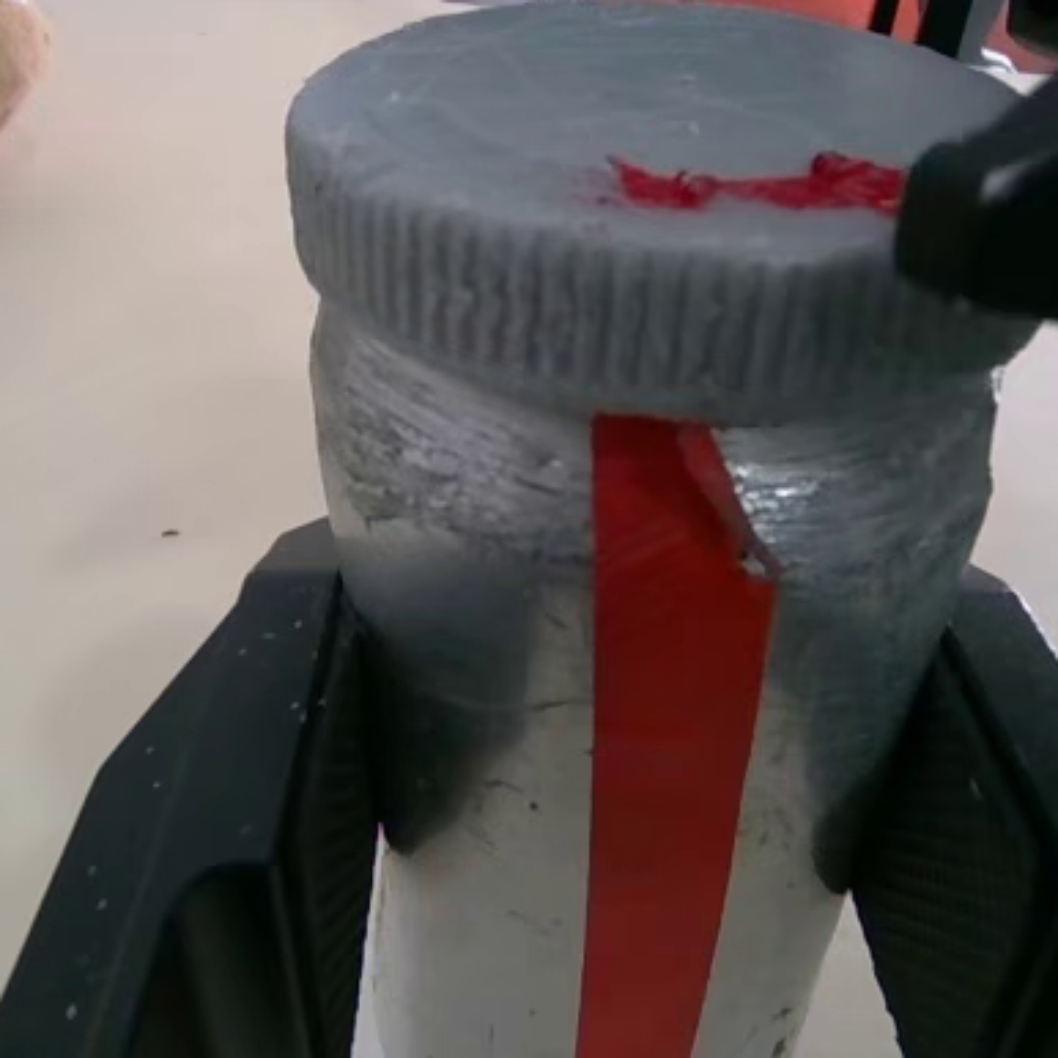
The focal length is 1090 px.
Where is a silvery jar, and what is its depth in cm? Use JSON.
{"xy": [472, 914], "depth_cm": 7.6}
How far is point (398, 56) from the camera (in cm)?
7.5
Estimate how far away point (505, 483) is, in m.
0.059
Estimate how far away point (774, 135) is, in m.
0.065
